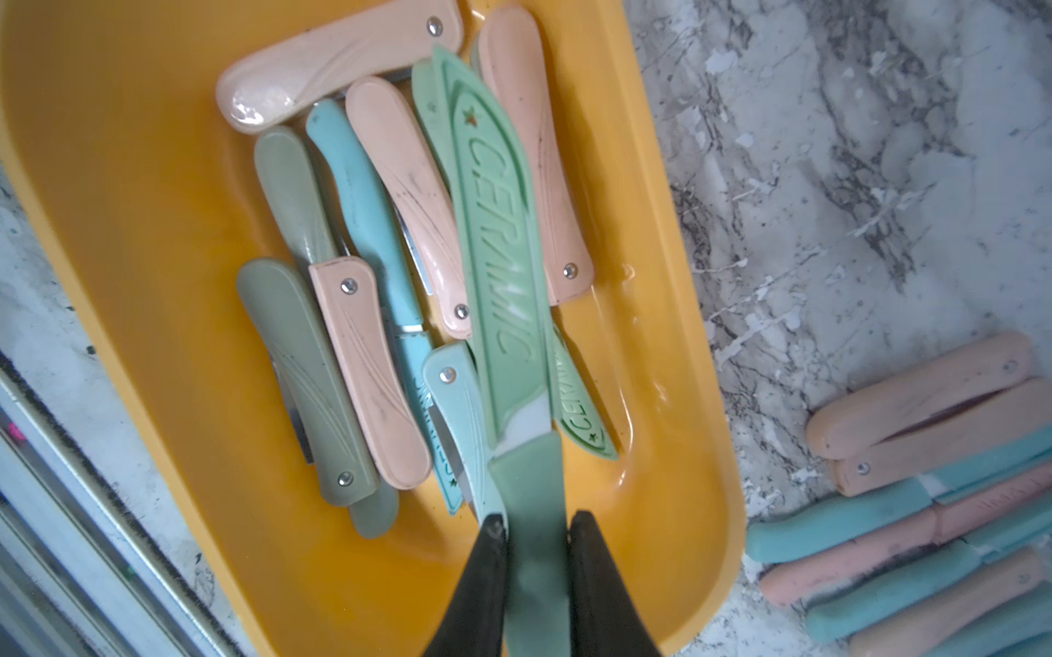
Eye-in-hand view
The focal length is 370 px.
Seen from the camera, the yellow box located at column 126, row 158 lies at a depth of 0.116 m.
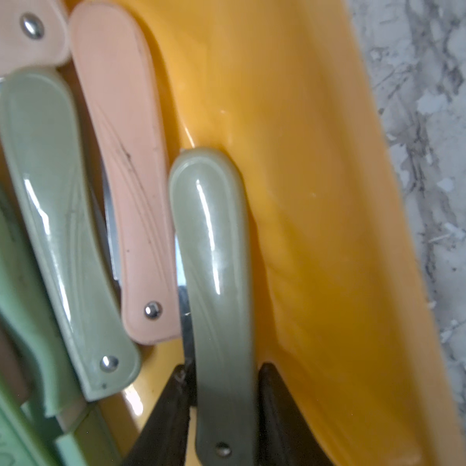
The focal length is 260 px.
Seen from the camera, the pale green fruit knife located at column 38, row 120 lies at a depth of 0.074 m.
